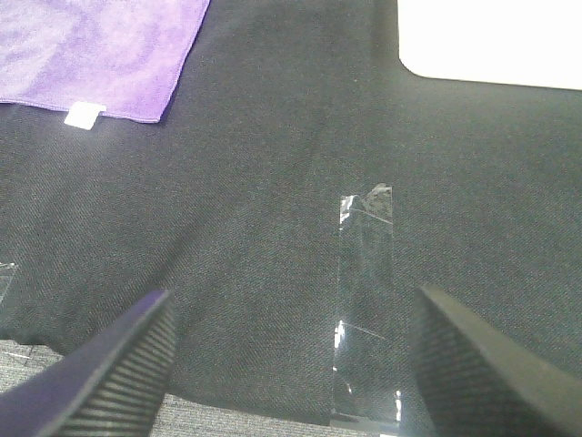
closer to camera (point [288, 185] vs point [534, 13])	Point [288, 185]
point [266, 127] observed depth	42.6 centimeters
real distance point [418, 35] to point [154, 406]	48.8 centimeters
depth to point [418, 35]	50.1 centimeters
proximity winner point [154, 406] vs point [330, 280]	Point [154, 406]
